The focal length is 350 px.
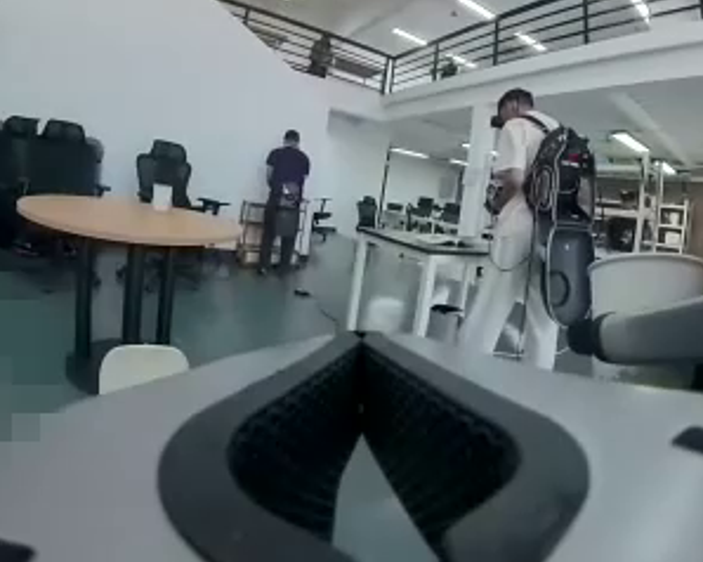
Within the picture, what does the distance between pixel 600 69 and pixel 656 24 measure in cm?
80.9

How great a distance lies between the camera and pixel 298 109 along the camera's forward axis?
12.079 feet

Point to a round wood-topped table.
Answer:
(130, 220)

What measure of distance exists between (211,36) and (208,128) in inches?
39.35

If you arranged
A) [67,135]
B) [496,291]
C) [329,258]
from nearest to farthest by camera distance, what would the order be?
[496,291]
[67,135]
[329,258]

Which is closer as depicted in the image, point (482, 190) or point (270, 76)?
point (270, 76)

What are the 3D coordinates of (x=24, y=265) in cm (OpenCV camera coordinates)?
(-242.0, 6.2, 217.3)

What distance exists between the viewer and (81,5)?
86.76 inches

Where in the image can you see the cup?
[645,284]

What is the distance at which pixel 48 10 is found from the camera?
81.69 inches

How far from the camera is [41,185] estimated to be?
208.0 cm

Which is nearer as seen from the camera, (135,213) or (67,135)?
(135,213)

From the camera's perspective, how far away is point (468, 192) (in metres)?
4.151

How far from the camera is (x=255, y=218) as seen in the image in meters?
3.720

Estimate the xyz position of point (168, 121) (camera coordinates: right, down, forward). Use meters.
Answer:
(-1.819, -1.459, 2.999)

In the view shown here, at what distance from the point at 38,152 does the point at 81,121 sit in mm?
831

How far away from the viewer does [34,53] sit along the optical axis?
217.1cm

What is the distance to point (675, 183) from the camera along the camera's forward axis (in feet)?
16.734

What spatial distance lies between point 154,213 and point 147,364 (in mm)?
1046
